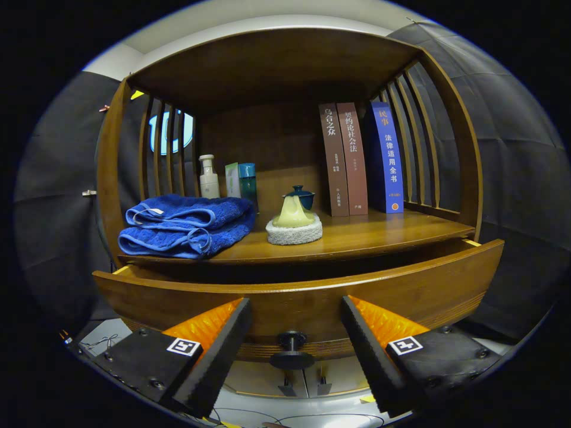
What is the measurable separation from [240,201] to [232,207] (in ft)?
0.134

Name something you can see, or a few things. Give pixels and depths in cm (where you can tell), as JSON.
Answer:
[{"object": "folded blue towel", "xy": [186, 226], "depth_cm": 21.6}, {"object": "dark lidded pot", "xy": [300, 195]}, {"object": "yellow-green handle", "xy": [292, 221], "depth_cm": 23.4}, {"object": "white bottle", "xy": [209, 177], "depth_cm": 42.3}, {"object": "countertop", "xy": [382, 229], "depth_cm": 24.3}]

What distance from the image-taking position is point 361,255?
0.185m

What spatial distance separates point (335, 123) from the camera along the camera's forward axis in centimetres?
33.2

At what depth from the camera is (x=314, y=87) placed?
395 mm

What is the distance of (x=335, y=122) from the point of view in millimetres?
332

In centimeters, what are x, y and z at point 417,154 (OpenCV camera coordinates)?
(25.2, -13.7, 29.8)

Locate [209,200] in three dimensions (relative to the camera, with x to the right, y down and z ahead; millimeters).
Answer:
(-130, -27, 317)

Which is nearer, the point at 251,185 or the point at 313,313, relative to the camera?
the point at 313,313

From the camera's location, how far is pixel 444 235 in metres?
0.179

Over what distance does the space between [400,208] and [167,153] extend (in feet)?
1.715

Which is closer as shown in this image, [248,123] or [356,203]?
[356,203]

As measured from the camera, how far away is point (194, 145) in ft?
1.636

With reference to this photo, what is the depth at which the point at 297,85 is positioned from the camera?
1.257ft

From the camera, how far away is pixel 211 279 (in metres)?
0.212

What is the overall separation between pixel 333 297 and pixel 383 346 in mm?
66

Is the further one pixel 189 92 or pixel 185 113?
pixel 185 113
